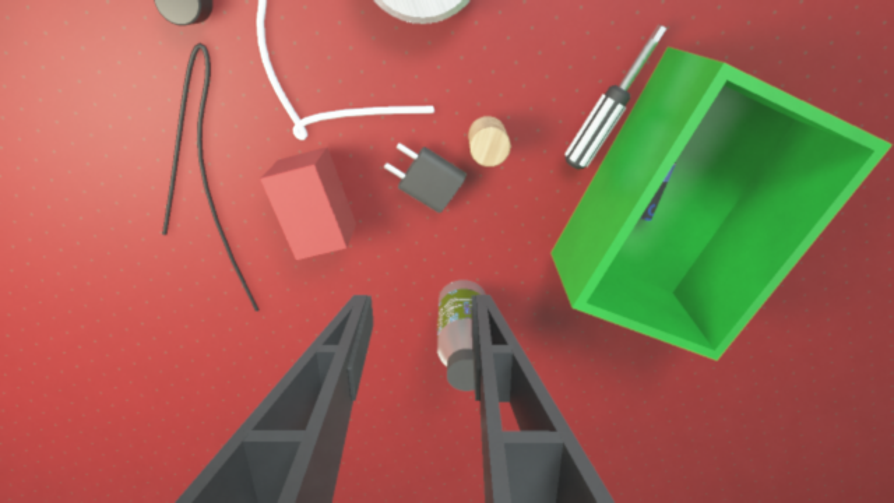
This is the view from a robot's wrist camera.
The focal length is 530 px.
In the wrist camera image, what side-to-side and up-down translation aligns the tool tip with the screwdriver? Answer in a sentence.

12.3 cm to the right and 0.6 cm up should do it.

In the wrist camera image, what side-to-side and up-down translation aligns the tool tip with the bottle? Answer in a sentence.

1.3 cm to the right and 15.1 cm down should do it.

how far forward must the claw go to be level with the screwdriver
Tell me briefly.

Around 25.9 cm forward.

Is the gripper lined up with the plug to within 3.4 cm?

No

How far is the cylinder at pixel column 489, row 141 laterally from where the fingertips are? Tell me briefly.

Best guess: 3.5 cm to the right.

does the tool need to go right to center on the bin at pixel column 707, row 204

Yes

